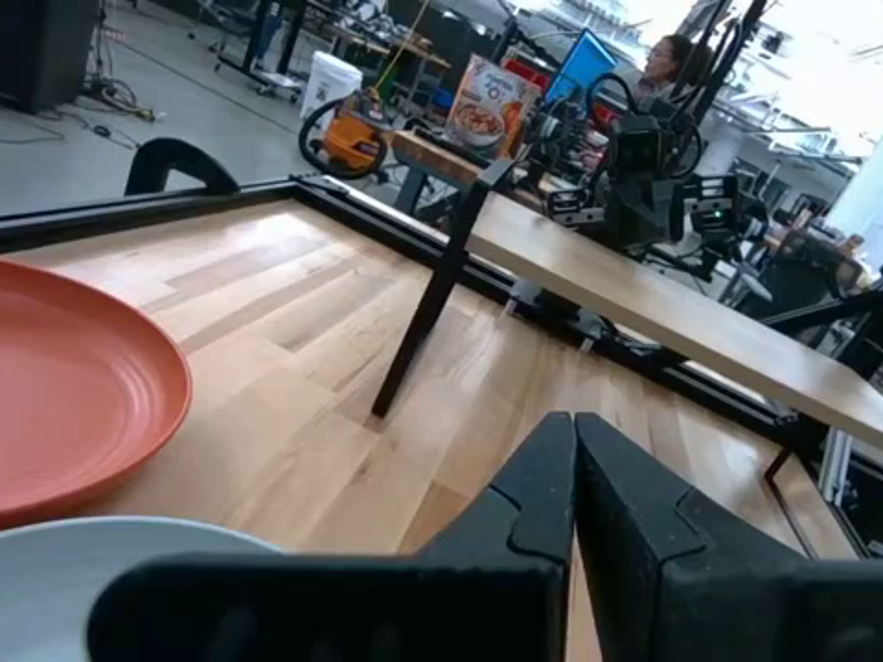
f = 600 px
If a hook dragged the red plate at (61,374) horizontally until it reached the nearer side edge of the picture, would it move right or left?
left
Scanning this image right to left, as in Arabic, would you reach the pale plate at (19,578) before or after the centre?
after
